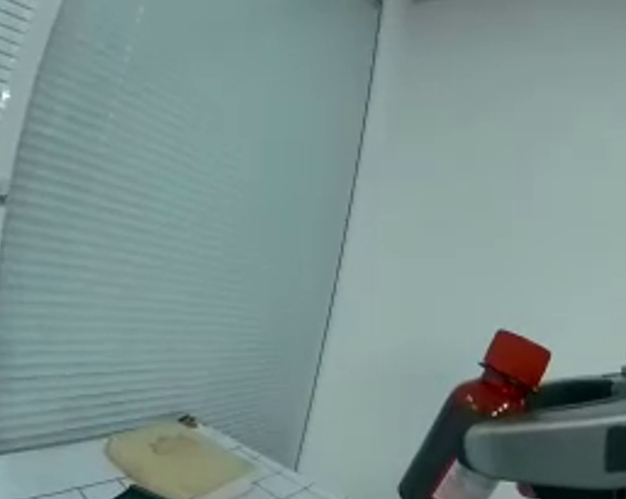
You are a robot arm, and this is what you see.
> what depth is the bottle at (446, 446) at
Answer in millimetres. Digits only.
170
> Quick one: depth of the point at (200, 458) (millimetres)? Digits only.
513
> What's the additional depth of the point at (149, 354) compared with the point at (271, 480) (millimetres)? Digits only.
138
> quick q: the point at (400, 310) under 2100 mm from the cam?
yep
